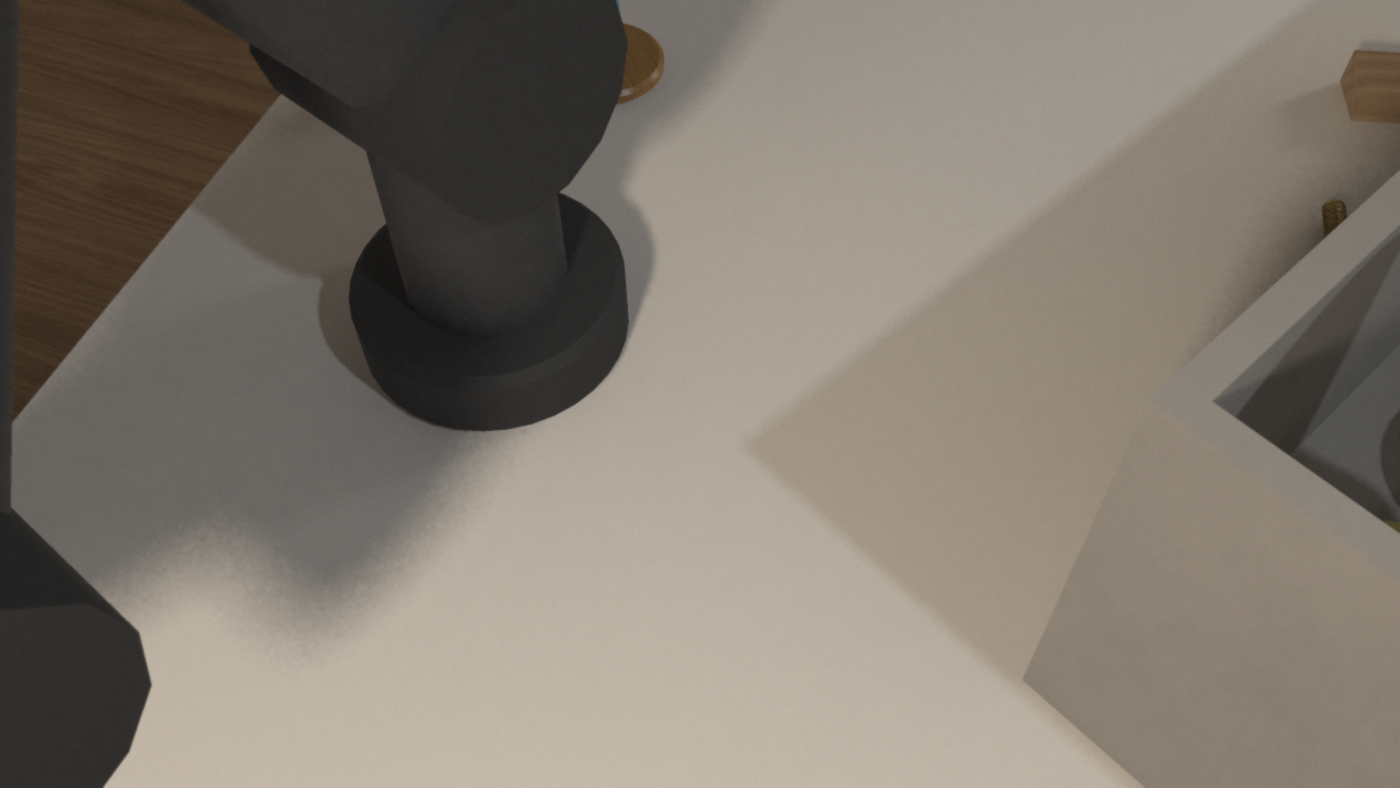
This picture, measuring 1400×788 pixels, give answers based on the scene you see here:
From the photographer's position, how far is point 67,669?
0.867 ft

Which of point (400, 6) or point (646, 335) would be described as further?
point (646, 335)

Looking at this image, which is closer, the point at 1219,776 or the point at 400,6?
the point at 400,6

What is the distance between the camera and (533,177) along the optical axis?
451 millimetres

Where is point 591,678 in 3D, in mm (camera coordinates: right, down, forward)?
(-39, 101, 477)

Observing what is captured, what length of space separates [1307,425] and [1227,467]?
0.204 metres

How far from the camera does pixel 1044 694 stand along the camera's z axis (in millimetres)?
469

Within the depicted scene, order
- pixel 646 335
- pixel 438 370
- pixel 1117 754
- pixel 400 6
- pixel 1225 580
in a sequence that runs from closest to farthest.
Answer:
1. pixel 1225 580
2. pixel 400 6
3. pixel 1117 754
4. pixel 438 370
5. pixel 646 335

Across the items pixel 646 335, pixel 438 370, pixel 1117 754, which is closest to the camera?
pixel 1117 754

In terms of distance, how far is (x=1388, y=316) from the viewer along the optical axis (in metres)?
0.477

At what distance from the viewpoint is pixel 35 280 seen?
4.875 feet

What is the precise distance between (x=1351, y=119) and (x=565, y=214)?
381mm

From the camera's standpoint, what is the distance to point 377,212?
612 millimetres

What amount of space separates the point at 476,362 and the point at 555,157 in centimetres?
9.9

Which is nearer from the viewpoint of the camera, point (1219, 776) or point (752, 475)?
point (1219, 776)

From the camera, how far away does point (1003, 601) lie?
49.4 cm

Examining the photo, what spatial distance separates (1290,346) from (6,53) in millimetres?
323

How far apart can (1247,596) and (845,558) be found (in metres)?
0.177

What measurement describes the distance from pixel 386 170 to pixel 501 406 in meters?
0.107

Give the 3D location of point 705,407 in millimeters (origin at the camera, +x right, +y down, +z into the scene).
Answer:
(2, 6, 546)

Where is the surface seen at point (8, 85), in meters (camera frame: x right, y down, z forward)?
(-0.139, -0.062, 0.268)

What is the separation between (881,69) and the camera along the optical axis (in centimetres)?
66.7

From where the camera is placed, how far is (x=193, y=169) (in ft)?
5.205
